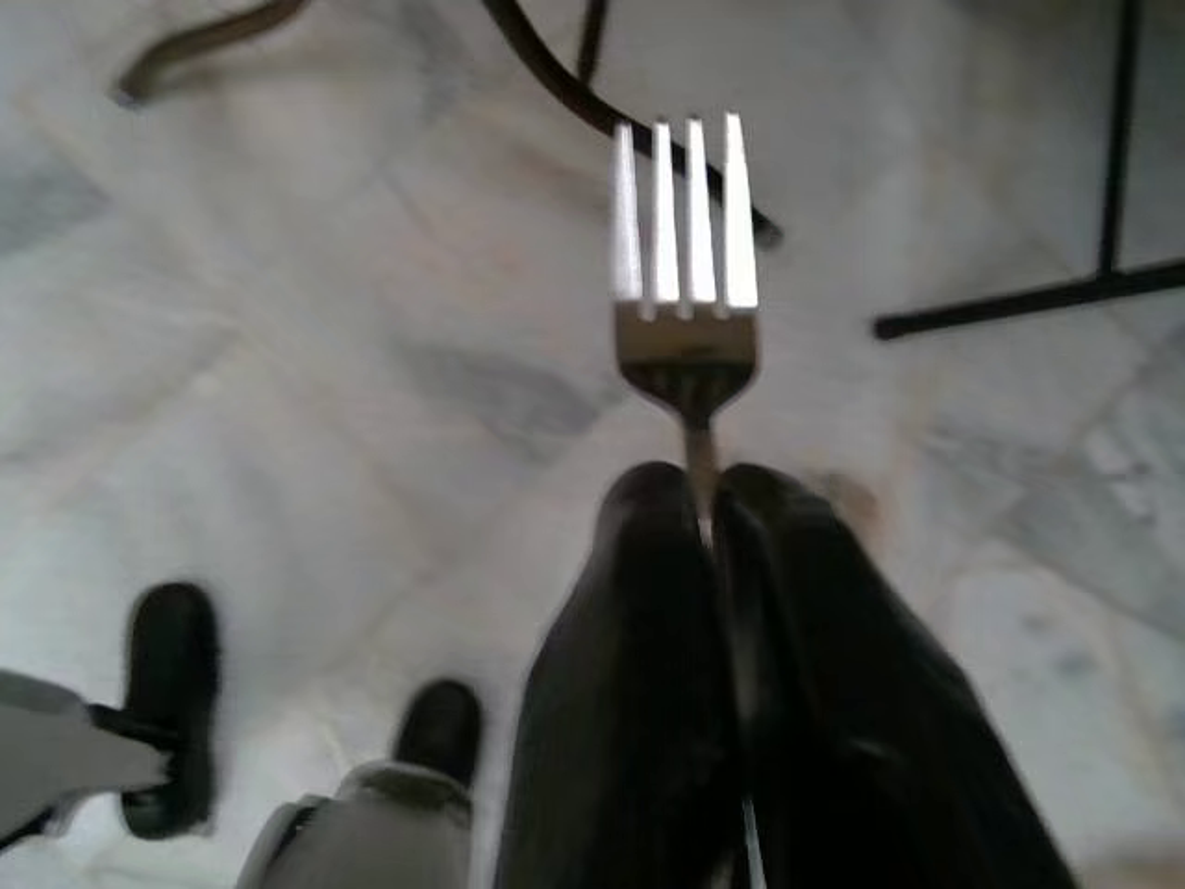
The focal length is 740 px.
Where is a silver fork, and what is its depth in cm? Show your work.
Position in the image: (686, 341)
Endpoints: (615, 329), (756, 329)
Size in pixels = 756 - 615 = 141 px
True size ≈ 2.2 cm
Depth = focal length * true size / size in pixels = 740 * 2.2 / 141 = 11.5 cm
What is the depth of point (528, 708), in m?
0.07
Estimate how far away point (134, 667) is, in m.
0.58
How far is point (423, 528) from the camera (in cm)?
65.1
